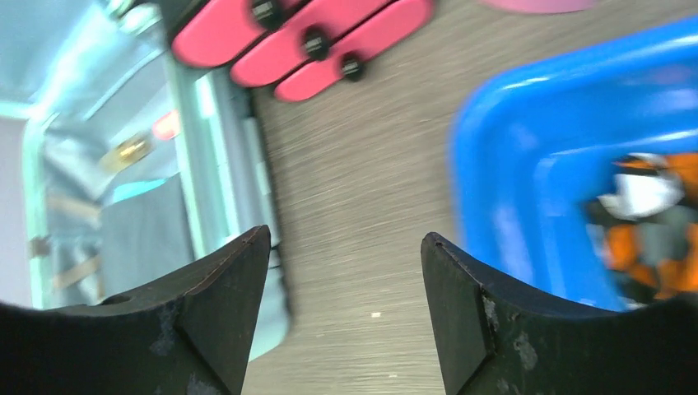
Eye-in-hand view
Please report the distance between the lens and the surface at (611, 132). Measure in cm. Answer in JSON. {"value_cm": 25.5}
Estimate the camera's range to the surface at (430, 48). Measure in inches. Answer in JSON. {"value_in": 13.7}
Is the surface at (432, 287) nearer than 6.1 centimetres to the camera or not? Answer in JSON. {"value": false}
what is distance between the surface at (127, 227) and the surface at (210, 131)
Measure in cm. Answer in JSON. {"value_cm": 25.0}
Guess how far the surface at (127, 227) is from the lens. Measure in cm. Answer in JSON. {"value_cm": 51.1}
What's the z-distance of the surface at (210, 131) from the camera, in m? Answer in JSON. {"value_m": 0.373}
